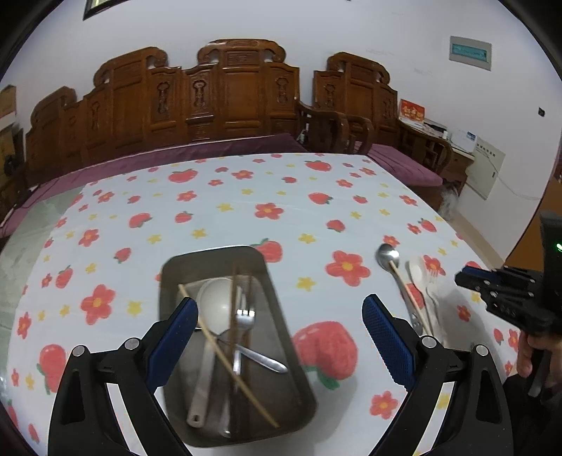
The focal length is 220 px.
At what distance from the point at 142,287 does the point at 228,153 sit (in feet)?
2.68

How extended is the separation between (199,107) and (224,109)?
0.15 m

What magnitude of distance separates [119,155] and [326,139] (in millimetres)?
1176

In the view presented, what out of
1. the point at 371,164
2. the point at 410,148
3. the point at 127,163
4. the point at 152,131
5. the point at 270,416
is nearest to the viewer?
the point at 270,416

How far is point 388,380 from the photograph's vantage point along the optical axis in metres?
0.18

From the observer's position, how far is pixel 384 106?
1.24m

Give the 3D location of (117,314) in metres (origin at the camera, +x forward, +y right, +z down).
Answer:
(0.216, -0.219, 0.102)

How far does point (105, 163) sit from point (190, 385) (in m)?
1.31

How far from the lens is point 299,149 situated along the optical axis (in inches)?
40.31

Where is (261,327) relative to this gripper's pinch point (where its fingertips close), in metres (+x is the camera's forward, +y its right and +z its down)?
(0.104, -0.022, 0.068)

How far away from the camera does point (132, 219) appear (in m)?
0.36

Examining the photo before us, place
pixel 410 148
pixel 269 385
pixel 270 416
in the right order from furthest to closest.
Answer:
pixel 410 148 → pixel 269 385 → pixel 270 416

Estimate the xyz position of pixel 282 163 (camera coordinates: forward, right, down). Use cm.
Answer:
(59.6, 0.7, -21.7)

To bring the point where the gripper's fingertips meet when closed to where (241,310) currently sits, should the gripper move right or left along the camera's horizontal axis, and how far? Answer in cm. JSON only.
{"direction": "left", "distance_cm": 4.4}

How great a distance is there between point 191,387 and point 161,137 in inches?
49.84

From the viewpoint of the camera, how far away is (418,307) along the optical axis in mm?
257

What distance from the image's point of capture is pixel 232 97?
3.367ft

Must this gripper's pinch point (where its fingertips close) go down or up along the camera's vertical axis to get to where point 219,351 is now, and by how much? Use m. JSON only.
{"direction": "down", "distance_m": 0.077}

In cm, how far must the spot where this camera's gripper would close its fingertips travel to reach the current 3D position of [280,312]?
8.4

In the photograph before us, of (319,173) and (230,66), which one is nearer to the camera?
(319,173)

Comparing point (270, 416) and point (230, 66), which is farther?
point (230, 66)

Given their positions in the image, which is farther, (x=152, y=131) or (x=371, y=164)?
(x=152, y=131)

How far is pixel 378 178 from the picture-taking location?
588 mm

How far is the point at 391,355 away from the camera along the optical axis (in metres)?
0.07

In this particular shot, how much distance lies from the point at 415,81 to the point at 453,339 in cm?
191.5

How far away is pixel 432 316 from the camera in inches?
9.69

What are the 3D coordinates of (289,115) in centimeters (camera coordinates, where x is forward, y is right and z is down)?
(115.2, 5.5, -74.6)
